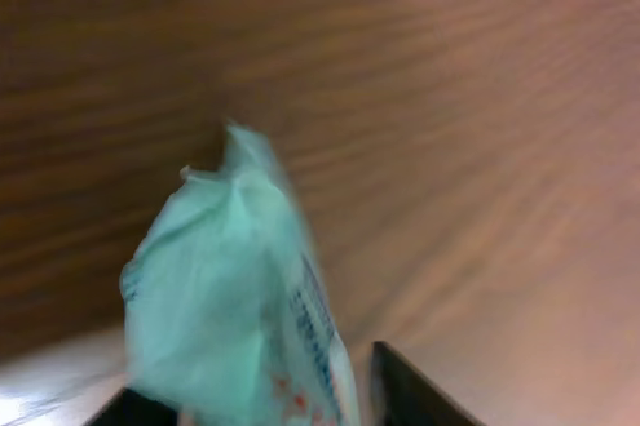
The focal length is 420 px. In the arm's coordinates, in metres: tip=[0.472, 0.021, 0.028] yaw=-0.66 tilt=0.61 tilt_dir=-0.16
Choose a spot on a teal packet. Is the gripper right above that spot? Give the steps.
Teal packet: at (237, 349)
Where the gripper would land: (262, 384)
Gap right in the picture ≈ -0.006 m
Gap up in the picture ≈ 0.009 m
Picture right, in the arm's axes = (cos(yaw), sin(yaw)) = (cos(-0.66), sin(-0.66)) = (0.790, -0.613)
Picture up, in the arm's axes = (-sin(yaw), cos(yaw)) = (0.613, 0.790)
Move = gap right * picture right + gap up * picture up = -0.006 * (0.790, -0.613) + 0.009 * (0.613, 0.790) = (0.001, 0.011) m
New position = tip + move = (0.472, 0.021) + (0.001, 0.011) = (0.473, 0.032) m
Distance to move = sqrt(0.001^2 + 0.011^2) = 0.011 m
Lined up (within 0.02 m)? 0.011 < 0.02, so yes
